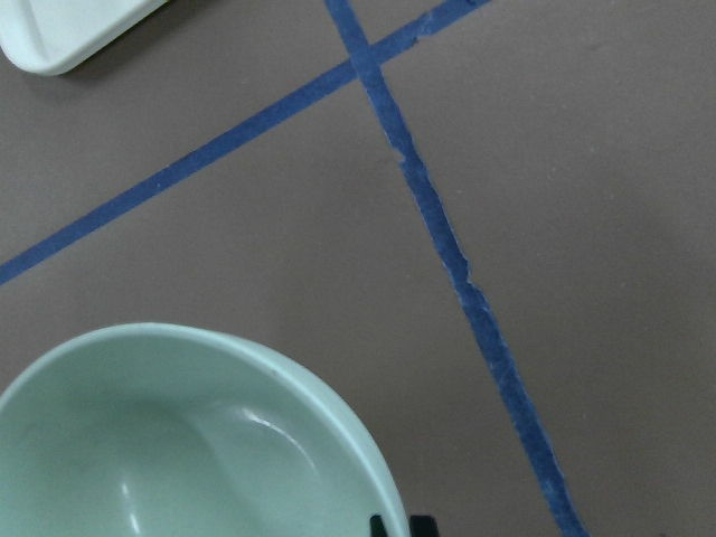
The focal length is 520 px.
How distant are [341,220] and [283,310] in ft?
0.15

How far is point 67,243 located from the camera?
26.6 centimetres

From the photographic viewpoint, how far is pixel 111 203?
0.850 feet

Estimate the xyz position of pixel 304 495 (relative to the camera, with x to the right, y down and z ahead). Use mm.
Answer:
(-20, 82, 186)

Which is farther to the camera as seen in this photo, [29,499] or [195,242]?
[195,242]

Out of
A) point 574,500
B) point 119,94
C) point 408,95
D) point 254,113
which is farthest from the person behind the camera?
point 119,94

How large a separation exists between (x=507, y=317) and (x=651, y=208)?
6.4 cm

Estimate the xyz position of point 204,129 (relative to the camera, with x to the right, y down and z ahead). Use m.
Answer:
(-0.073, -0.065, 0.244)

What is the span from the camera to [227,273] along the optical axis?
9.34 inches

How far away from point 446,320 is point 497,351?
2.3cm

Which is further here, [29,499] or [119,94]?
[119,94]

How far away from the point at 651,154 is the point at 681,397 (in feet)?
0.29

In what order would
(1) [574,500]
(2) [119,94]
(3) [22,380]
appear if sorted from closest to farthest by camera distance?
(3) [22,380], (1) [574,500], (2) [119,94]

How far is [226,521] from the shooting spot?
19.0 centimetres

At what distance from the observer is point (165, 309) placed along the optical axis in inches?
9.71

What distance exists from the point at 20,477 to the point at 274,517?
0.286 feet

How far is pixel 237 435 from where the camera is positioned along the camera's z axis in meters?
0.19

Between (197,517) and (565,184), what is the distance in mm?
185

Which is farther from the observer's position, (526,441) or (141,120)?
(141,120)

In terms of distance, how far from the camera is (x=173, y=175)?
0.815 ft

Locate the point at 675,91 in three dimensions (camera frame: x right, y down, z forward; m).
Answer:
(0.114, -0.063, 0.185)

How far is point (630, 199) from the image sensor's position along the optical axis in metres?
0.19

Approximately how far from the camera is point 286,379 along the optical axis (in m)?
0.17
